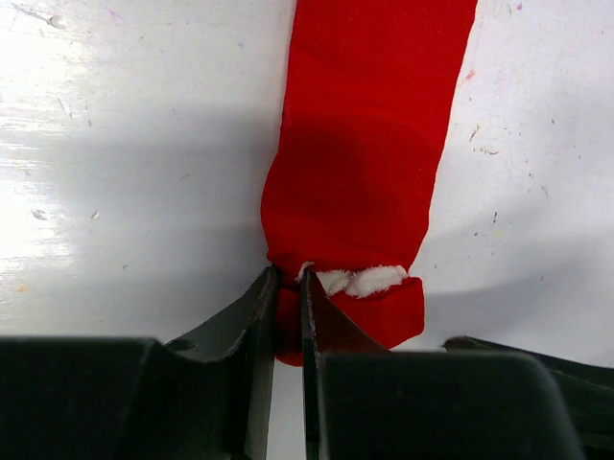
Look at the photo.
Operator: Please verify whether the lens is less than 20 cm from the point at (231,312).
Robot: Yes.
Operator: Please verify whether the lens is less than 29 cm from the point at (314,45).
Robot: Yes.
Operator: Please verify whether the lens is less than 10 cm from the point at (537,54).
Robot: No.
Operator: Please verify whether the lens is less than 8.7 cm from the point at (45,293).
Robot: No.
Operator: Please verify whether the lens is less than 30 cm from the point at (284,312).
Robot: Yes.
